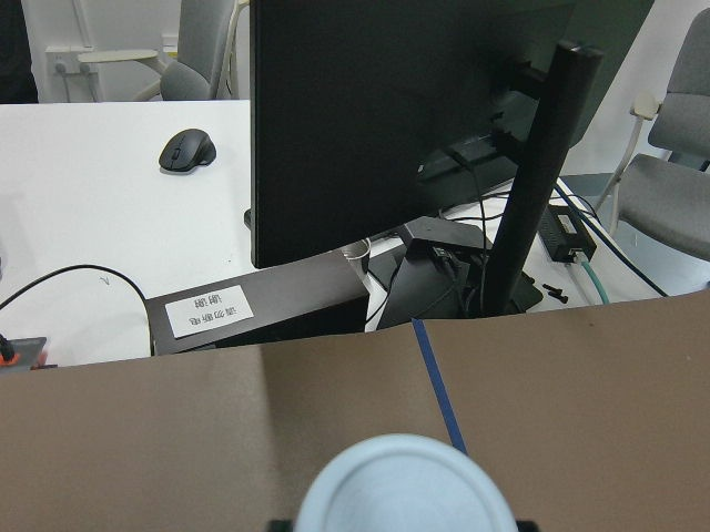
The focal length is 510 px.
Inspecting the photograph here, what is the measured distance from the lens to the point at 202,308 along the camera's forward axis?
0.534 m

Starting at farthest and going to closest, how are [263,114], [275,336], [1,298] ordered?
[1,298], [275,336], [263,114]

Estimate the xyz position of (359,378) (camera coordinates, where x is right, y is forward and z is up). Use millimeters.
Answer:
(3, 446, -99)

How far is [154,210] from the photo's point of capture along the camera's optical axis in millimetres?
749

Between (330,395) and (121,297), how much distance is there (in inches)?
13.13

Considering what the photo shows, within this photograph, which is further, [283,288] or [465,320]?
[283,288]

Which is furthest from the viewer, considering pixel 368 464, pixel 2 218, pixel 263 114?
pixel 2 218

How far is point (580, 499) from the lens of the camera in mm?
385

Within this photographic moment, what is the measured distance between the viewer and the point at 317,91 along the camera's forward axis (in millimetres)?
380

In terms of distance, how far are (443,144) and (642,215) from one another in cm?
115.3

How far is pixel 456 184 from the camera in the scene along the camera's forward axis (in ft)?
1.877

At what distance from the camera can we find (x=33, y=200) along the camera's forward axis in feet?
2.436

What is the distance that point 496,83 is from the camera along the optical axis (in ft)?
1.598

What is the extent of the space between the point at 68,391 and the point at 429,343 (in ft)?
1.013

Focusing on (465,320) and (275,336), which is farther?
(275,336)

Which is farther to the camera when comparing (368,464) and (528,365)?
(528,365)

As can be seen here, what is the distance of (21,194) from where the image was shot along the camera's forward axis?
748 millimetres

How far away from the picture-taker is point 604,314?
0.528 m

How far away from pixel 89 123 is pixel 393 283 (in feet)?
2.098

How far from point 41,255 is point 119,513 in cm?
43.8

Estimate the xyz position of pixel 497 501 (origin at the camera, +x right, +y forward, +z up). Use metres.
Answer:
(0.053, 0.194, -0.090)

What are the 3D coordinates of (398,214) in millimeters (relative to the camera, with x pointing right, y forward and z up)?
(45, 545, 53)

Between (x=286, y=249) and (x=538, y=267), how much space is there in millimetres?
407
